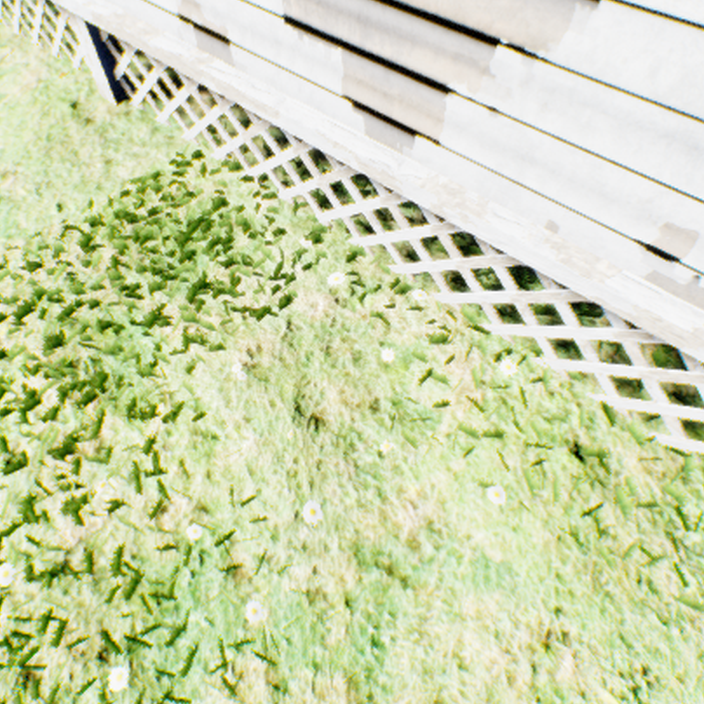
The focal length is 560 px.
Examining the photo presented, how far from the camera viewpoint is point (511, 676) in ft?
7.82

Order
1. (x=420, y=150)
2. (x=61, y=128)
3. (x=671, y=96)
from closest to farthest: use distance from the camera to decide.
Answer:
(x=671, y=96) → (x=420, y=150) → (x=61, y=128)

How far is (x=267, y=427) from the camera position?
274 cm

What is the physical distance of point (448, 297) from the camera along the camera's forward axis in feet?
9.94

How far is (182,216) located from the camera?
3.34 metres

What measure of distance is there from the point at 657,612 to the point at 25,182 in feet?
13.5

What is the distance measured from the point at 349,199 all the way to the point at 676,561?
93.9 inches

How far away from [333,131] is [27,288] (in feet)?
6.62

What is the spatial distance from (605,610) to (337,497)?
1133mm

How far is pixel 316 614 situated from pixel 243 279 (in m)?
1.69

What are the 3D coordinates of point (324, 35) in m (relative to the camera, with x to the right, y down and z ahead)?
(-0.11, -1.28, 2.09)

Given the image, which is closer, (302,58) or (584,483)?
(302,58)

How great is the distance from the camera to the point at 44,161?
3530 millimetres

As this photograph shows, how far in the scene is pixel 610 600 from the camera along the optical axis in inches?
98.4

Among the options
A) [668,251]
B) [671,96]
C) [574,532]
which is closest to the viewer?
[671,96]

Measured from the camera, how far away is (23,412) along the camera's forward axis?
104 inches

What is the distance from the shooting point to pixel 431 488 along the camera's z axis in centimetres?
266

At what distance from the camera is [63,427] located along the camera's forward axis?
2.65 metres

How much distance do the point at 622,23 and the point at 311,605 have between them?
7.62 ft

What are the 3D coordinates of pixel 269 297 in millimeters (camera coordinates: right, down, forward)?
(-471, -320, 3062)

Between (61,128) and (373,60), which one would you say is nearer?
(373,60)

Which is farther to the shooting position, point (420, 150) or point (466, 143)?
point (420, 150)

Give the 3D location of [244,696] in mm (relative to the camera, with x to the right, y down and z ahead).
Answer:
(-429, 1299, 2309)
